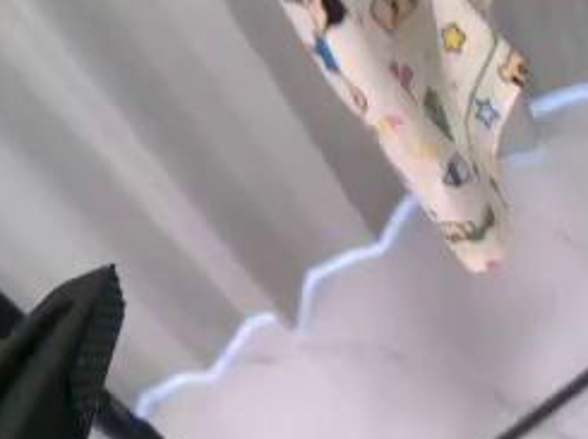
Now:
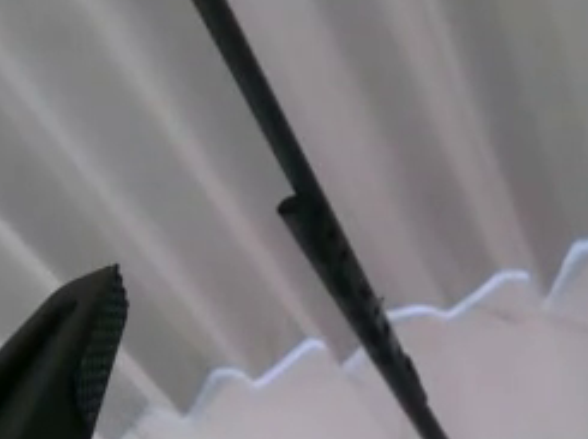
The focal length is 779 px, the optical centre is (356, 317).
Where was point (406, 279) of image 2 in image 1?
[157, 353]
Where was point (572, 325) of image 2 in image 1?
[325, 346]
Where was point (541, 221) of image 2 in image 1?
[266, 259]
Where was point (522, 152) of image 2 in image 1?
[227, 200]
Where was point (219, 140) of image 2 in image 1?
out of view
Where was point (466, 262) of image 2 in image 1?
[209, 319]
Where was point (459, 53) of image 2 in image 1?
[134, 123]
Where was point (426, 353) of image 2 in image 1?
[200, 421]
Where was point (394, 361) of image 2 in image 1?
[125, 425]
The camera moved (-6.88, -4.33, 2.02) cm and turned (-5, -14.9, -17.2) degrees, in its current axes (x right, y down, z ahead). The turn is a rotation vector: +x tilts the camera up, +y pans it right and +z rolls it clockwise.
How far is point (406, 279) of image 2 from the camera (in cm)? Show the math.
Same point in image 1: (157, 353)
Lens distortion: small
Without the rotation = (157, 353) rotated by (5, 14.9, 17.2) degrees = (369, 257)
Disparity in x = 369 - 406 = -37 px
Pixels from centre = 369 - 356 = 13 px
Depth = (focal length × move right - pixels from centre × move ahead) / disparity = (779 × (-6.88) - 13 × 2.02) / (-37) = (-5359.52 - 26.26) / (-37) = -5385.78 / (-37) = 145.6 cm
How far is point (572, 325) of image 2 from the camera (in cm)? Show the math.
Same point in image 1: (325, 346)
Lens distortion: small
Without the rotation = (325, 346) rotated by (5, 14.9, 17.2) degrees = (530, 299)
Disparity in x = 530 - 572 = -42 px
Pixels from centre = 530 - 356 = 174 px
Depth = (focal length × move right - pixels from centre × move ahead) / disparity = (779 × (-6.88) - 174 × 2.02) / (-42) = (-5359.52 - 351.48) / (-42) = -5711 / (-42) = 136.0 cm
